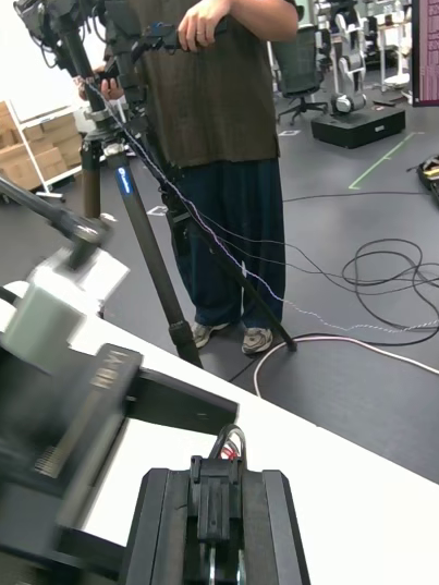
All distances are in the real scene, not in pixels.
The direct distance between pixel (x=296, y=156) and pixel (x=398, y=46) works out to 165 cm.
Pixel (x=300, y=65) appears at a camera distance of 429 cm.
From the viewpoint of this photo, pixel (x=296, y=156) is 391 cm away.
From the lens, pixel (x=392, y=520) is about 41 cm away.
